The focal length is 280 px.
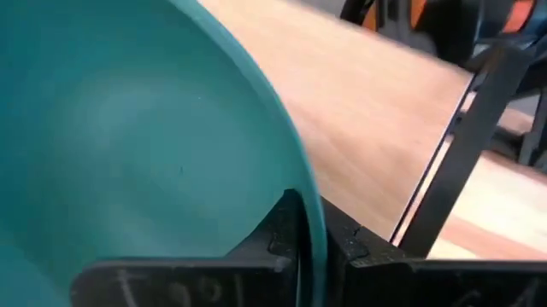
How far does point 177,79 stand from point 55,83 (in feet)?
0.185

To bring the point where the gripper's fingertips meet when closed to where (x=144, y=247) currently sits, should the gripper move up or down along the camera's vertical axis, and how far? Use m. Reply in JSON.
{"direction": "down", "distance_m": 0.029}

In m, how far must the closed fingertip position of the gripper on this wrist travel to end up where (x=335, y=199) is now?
0.035

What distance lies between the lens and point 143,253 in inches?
5.54

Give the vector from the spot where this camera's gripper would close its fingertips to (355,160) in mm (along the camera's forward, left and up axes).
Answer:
(28, -28, 16)

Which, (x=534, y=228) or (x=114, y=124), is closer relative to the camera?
(x=114, y=124)

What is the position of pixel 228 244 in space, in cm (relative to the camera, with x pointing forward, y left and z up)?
(12.8, 2.3, -4.1)

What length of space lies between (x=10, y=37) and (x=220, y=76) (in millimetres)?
85

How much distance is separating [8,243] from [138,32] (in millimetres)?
121

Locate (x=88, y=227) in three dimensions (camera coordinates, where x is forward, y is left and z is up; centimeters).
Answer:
(14.1, 9.8, -3.7)

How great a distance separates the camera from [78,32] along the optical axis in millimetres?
108

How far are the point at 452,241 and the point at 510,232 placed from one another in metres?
0.057

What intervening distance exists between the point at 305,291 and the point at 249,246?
1.23 inches

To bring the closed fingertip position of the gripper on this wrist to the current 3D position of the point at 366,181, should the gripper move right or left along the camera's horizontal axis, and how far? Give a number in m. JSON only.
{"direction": "right", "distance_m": 0.033}

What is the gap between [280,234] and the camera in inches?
2.69

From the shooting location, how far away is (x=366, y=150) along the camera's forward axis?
137mm

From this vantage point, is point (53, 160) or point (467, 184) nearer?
point (53, 160)

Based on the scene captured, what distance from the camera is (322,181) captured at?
0.140 metres

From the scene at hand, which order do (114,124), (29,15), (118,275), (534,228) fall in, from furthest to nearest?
(534,228) > (114,124) > (29,15) > (118,275)

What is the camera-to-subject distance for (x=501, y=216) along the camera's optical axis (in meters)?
0.276

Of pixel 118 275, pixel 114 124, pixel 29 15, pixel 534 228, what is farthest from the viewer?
pixel 534 228

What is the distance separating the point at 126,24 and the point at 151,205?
0.083 m

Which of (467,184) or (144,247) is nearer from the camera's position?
(144,247)

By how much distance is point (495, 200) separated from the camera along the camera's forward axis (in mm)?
276

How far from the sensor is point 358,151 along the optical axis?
137mm

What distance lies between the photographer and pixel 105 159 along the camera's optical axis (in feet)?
0.439

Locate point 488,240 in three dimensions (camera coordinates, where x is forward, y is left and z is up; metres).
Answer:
(0.277, -0.214, -0.087)
